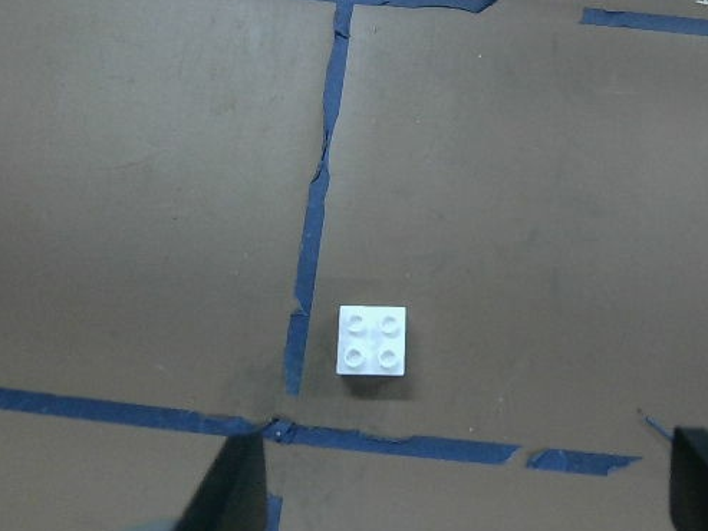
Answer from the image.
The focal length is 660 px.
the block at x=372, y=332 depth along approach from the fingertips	154 mm
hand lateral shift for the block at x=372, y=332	Left: 33 mm
